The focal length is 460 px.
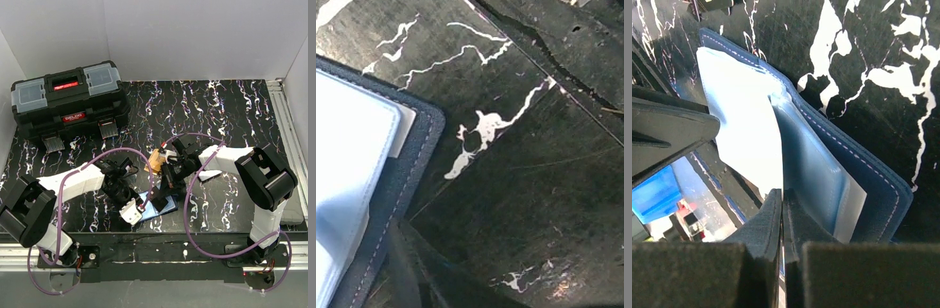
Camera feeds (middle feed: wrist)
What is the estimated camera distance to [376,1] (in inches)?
5.68

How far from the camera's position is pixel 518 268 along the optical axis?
16.2 cm

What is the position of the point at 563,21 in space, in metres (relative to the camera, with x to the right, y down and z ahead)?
(0.027, -0.041, 0.154)

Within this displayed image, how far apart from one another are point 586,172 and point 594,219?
0.016 meters

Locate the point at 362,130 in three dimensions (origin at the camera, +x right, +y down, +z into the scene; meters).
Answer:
(-0.034, -0.008, 0.144)

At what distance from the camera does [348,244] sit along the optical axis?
0.496 ft

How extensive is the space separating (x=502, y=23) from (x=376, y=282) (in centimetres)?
9.8

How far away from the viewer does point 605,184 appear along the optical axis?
0.157 meters

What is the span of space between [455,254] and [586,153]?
5.3 cm

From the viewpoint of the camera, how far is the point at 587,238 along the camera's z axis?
160 mm

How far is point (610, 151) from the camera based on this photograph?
155mm

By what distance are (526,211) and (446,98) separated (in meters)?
0.046

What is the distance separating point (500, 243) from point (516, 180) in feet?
0.073

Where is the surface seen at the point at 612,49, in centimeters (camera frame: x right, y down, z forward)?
(4.2, -3.2, 15.6)

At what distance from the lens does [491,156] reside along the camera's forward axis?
15.5 centimetres

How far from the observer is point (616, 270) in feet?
0.534

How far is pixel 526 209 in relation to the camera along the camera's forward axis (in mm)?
158

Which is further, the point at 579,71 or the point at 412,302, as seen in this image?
the point at 579,71
